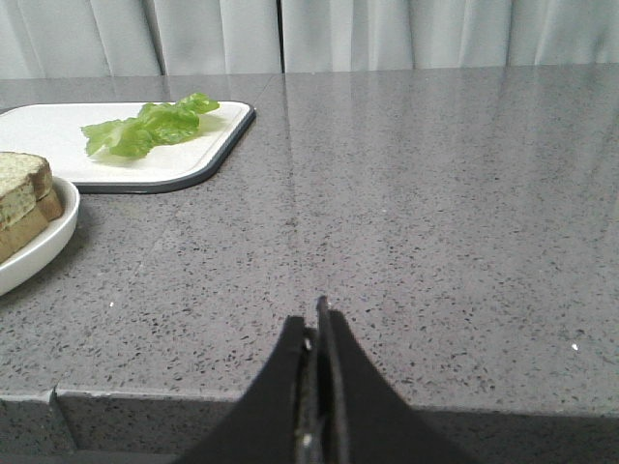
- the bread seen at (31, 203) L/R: Left
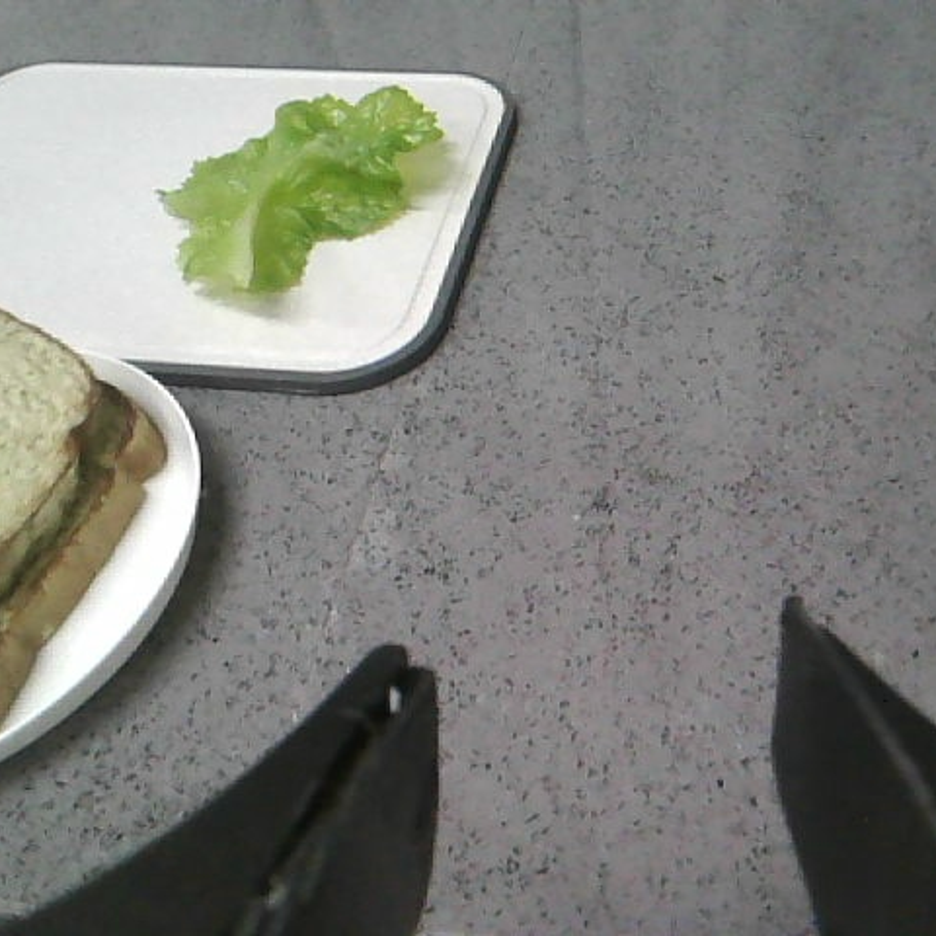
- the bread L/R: Left
